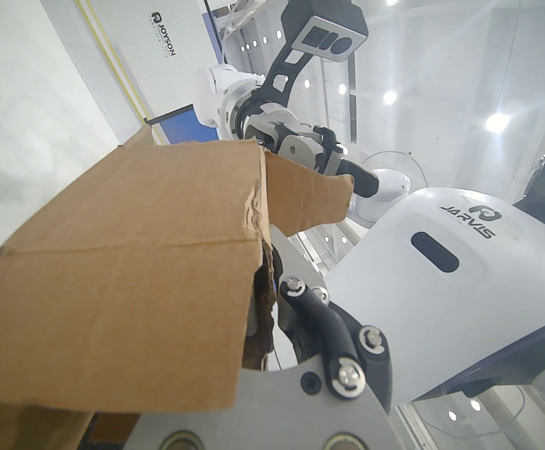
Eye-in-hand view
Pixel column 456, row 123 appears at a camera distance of 349.2 cm.
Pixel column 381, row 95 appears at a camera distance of 445.0 cm.
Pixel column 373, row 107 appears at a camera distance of 473.5 cm.
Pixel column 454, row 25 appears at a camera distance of 289.4 cm.
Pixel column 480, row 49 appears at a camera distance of 277.1 cm.
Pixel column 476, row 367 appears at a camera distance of 23.1 cm.
